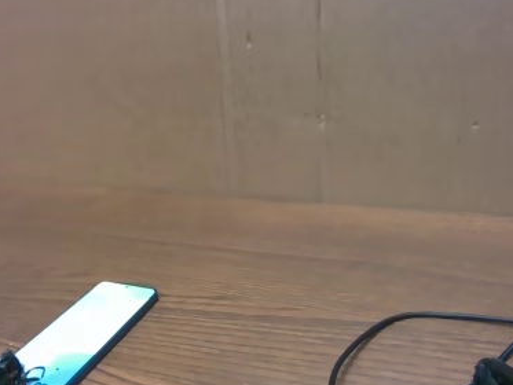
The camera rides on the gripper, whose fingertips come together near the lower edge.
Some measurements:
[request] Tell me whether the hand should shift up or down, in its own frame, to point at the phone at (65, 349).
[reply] Down
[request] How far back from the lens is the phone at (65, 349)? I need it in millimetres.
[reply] 387 mm
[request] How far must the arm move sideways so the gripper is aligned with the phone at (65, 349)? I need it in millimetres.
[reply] Left: 167 mm
